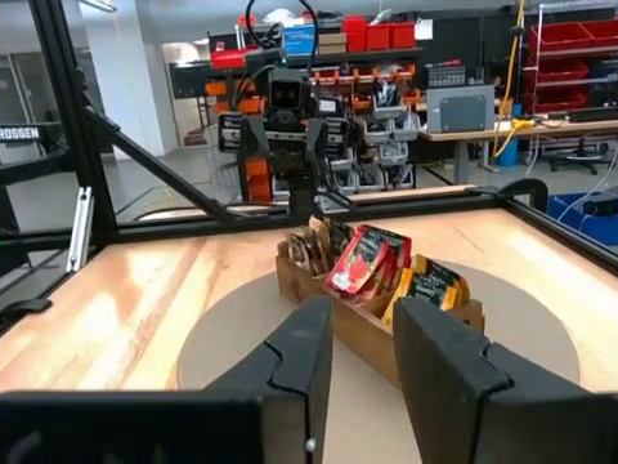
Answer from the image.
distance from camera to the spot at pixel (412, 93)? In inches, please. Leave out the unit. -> 90.2
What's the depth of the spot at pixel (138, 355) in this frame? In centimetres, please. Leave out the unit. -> 42.1
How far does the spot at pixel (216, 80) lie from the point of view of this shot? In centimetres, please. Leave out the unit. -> 253.0
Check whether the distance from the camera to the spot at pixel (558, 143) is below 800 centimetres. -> Yes.
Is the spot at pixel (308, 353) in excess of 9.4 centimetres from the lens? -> No.
